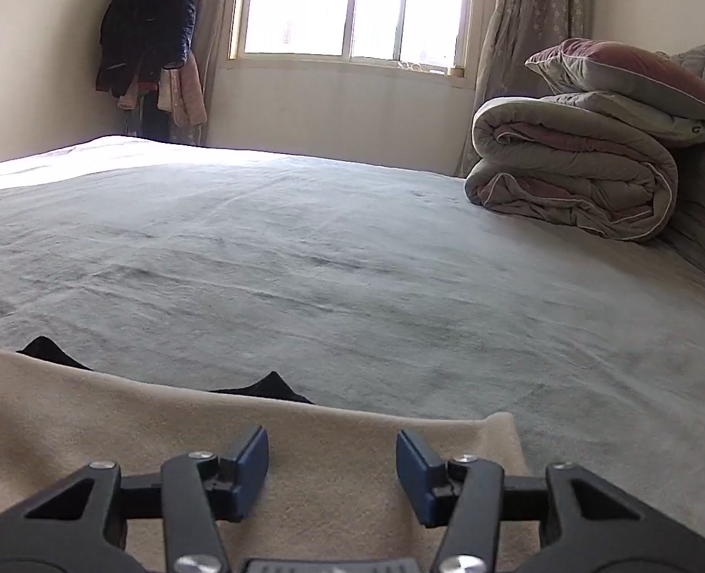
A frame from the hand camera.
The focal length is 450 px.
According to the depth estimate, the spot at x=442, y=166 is 242 cm from the camera.
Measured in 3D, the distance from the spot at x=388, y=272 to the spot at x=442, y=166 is 211 cm.
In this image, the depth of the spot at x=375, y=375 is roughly 28 cm.
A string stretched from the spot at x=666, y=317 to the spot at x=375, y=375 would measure 40 cm.
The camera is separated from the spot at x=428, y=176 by 140 cm.
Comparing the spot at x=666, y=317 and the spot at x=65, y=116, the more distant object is the spot at x=65, y=116.
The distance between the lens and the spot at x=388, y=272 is 46 cm.
